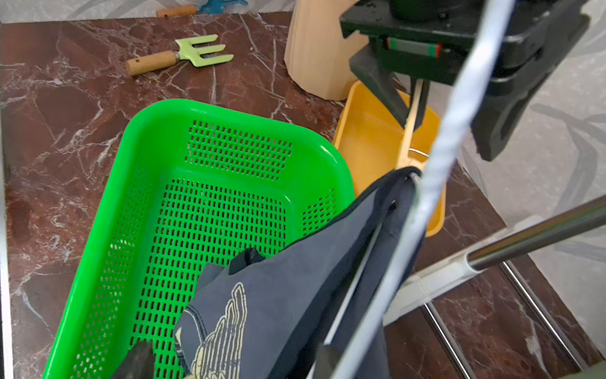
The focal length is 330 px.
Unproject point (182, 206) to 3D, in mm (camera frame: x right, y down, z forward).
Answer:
(-157, 21, 404)

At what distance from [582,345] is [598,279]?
8.9 centimetres

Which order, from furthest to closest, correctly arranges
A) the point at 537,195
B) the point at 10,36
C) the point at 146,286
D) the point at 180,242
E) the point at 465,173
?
the point at 465,173 > the point at 537,195 > the point at 10,36 > the point at 180,242 > the point at 146,286

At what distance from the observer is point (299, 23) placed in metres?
0.512

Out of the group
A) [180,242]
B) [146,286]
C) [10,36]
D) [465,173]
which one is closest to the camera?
[146,286]

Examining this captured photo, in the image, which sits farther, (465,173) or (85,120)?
(465,173)

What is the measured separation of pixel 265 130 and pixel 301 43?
0.205 metres

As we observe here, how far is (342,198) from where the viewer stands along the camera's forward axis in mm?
395

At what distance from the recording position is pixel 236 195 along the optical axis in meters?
0.442

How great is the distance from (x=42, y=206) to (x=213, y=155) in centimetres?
21.6

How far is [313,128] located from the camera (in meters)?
0.564

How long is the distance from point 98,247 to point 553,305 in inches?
24.81

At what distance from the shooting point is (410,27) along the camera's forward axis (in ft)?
0.591

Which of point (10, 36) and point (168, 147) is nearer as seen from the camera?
point (168, 147)

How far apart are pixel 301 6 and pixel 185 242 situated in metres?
0.369

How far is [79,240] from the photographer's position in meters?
0.338

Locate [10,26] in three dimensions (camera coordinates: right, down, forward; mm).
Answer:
(-462, -242, 424)

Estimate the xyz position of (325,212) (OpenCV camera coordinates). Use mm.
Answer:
(23, 26, 413)

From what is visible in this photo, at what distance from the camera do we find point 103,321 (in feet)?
0.903

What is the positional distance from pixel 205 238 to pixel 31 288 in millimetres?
196

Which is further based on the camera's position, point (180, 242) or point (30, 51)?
point (30, 51)

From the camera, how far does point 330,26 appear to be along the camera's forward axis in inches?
18.80

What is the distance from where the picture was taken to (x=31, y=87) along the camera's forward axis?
39.5 centimetres
